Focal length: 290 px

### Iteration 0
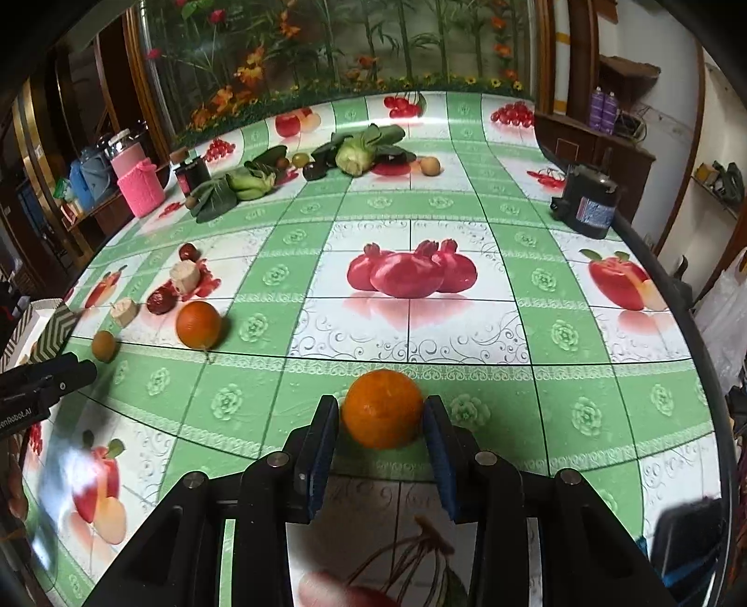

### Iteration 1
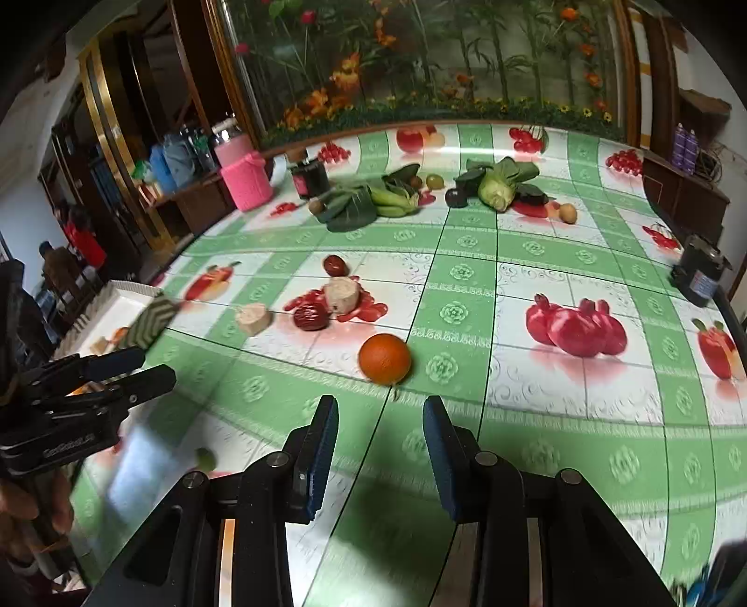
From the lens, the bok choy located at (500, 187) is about 11.2 inches away.
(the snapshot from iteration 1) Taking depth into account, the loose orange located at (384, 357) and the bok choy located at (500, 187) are 10.3 inches apart.
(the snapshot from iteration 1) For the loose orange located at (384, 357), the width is 1.2 inches.
